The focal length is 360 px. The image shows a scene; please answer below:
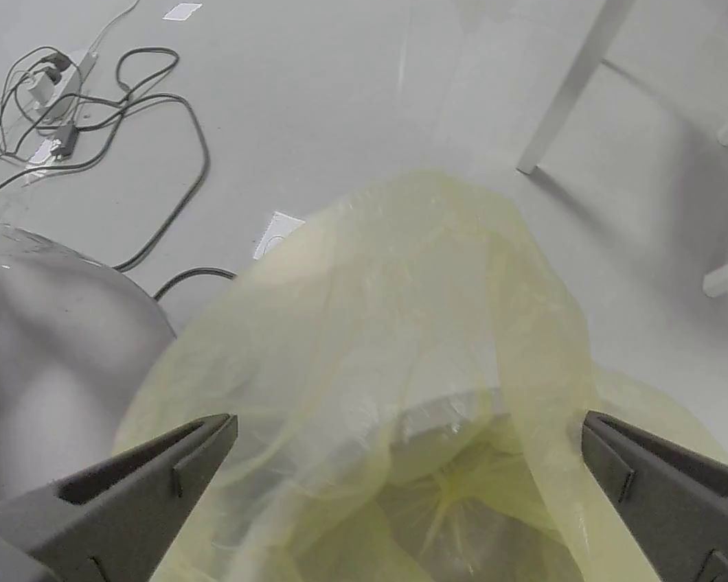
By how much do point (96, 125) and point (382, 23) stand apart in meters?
0.536

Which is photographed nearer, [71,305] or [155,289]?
[71,305]

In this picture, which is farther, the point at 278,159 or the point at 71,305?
the point at 278,159

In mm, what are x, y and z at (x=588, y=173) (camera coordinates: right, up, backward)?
(326, 164, -436)

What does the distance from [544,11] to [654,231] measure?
0.541 m

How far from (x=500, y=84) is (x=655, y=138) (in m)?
0.296

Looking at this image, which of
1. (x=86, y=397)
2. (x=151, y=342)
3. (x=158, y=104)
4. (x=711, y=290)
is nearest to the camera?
(x=86, y=397)

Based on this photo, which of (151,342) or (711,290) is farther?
(711,290)

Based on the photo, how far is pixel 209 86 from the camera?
498mm

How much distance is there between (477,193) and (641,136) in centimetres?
34.9

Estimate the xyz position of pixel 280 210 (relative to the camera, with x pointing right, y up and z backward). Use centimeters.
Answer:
(-10.4, 9.8, -42.8)

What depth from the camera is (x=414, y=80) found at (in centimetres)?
49.1

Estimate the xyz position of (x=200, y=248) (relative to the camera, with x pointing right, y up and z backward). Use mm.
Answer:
(-202, 48, -417)

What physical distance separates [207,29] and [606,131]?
74.8 cm

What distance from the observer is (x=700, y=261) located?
0.392m

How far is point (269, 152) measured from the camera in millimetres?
455

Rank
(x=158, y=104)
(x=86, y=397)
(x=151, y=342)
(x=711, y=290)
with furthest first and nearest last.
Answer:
(x=158, y=104) → (x=711, y=290) → (x=151, y=342) → (x=86, y=397)

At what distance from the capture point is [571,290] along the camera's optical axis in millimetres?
389

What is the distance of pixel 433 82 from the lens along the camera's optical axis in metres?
0.490

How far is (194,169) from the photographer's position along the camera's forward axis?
1.479 ft

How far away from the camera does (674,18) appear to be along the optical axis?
589mm

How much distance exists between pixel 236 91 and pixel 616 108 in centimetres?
64.5

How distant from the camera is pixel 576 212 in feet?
1.374
